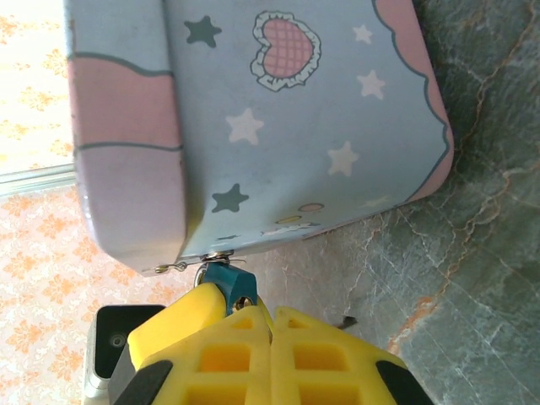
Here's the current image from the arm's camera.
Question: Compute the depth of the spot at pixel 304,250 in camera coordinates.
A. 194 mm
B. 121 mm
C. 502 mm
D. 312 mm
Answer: A.

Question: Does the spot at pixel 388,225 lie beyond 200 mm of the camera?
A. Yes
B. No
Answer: B.

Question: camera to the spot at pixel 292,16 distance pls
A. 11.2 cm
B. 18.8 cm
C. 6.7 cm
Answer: C.

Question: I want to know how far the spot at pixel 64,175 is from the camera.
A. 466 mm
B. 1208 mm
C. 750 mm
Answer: C.

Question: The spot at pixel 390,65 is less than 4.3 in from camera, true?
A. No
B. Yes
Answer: B.

